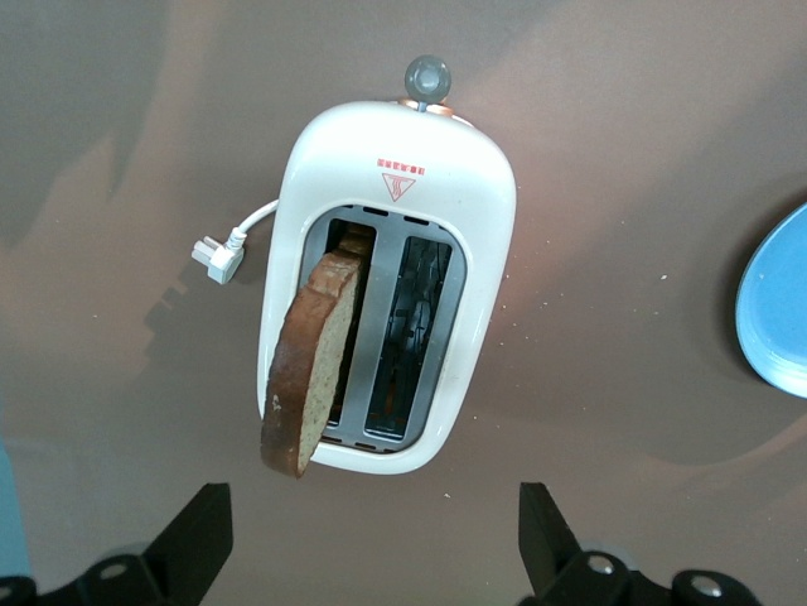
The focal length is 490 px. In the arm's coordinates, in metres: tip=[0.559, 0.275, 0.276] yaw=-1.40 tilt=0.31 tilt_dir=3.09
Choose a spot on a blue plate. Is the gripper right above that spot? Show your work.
Blue plate: pixel (772, 299)
Going straight down, the gripper lands at: (404, 330)
Offset right in the picture ≈ 0.309 m
Offset up in the picture ≈ -0.040 m (as if seen from straight overhead; perspective puts the point's pixel above the landing spot)
Picture right, in the arm's axes = (cos(yaw), sin(yaw)) = (cos(-1.40), sin(-1.40)) = (0.170, -0.985)
Picture up, in the arm's axes = (-sin(yaw), cos(yaw)) = (0.985, 0.170)
Move = offset right × picture right + offset up × picture up = 0.309 × (0.170, -0.985) + (-0.040) × (0.985, 0.170) = (0.013, -0.311) m
Goal = tip + move = (0.559, 0.275) + (0.013, -0.311) = (0.572, -0.036) m
Length of the move = √(0.013² + (-0.311)²) = 0.311 m
Lined up (within 0.02 m)? 0.311 ≥ 0.02, so no
